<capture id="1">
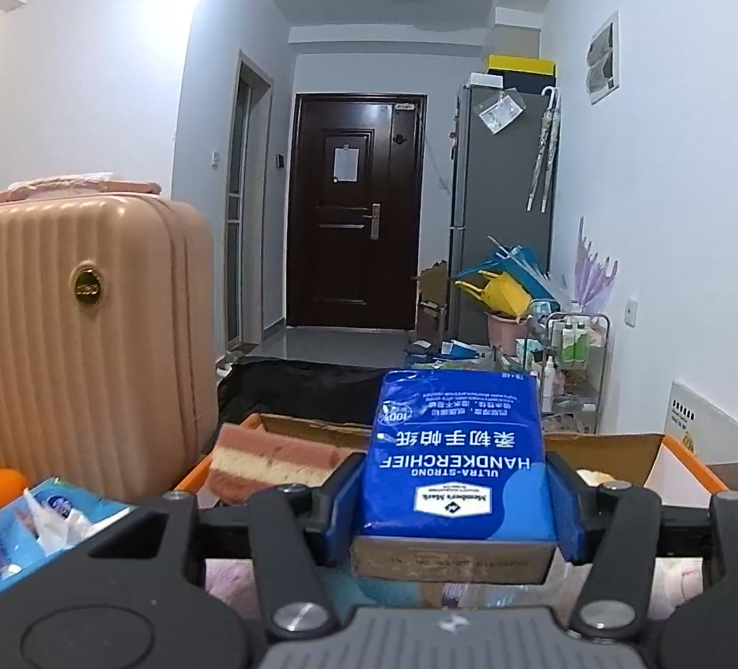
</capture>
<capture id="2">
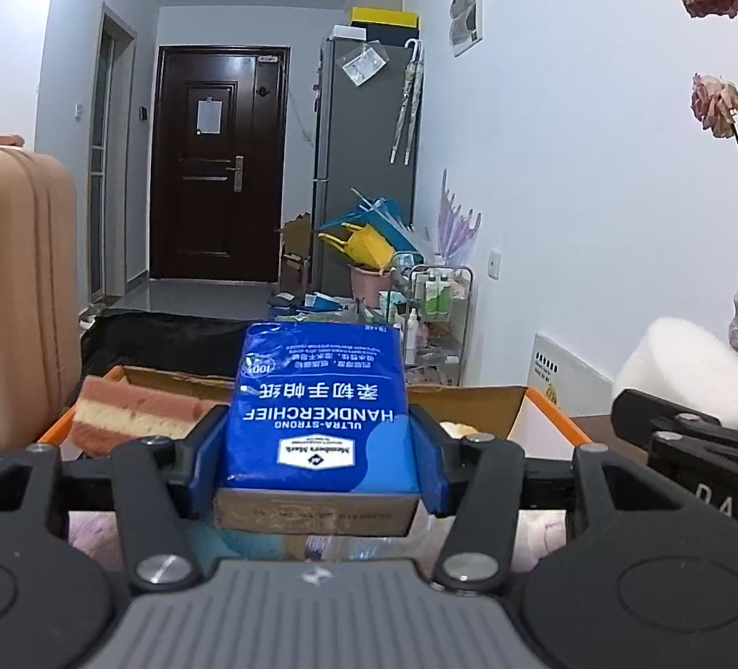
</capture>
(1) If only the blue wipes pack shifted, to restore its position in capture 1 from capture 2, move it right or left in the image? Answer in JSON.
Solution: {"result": "right"}
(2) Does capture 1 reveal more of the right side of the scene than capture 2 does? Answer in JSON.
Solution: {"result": "no"}
